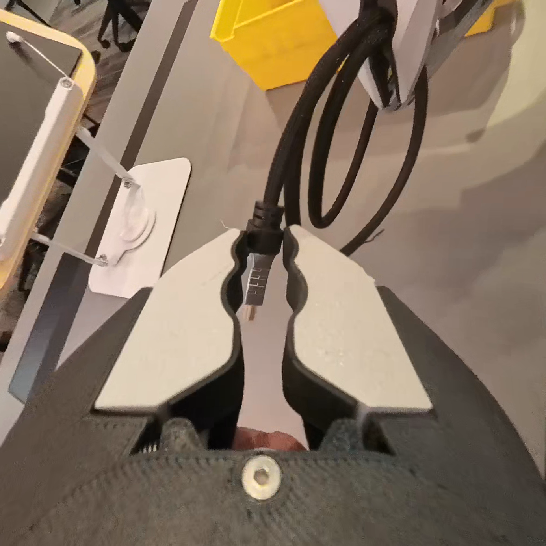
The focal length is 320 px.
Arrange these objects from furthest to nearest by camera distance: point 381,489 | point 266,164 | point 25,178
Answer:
point 266,164 → point 25,178 → point 381,489

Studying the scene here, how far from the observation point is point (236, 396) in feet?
0.25

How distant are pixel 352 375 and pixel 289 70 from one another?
1.390ft

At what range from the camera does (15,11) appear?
13.636 ft

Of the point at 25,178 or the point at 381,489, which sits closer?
the point at 381,489

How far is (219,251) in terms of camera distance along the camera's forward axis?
10.8 cm

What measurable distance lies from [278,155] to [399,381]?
99mm

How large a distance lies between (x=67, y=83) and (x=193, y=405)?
422 millimetres

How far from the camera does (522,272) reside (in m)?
0.24

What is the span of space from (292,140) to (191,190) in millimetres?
358

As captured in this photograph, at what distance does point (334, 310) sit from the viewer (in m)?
0.09

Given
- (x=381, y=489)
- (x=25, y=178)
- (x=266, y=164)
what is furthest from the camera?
(x=266, y=164)

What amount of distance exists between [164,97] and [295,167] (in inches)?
21.94

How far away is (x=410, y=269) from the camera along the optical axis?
0.28 m

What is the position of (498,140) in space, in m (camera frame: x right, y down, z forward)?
(0.195, -0.115, 0.275)

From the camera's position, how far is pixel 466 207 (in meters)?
0.27

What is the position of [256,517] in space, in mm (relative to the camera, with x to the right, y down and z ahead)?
(-2, 34, 47)

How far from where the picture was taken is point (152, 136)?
1.806 ft

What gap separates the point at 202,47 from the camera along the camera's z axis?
55.5cm

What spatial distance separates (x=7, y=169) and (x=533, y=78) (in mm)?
509

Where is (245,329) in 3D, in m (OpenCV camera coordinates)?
(-0.030, 0.060, 0.346)

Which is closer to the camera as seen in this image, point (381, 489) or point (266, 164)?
point (381, 489)
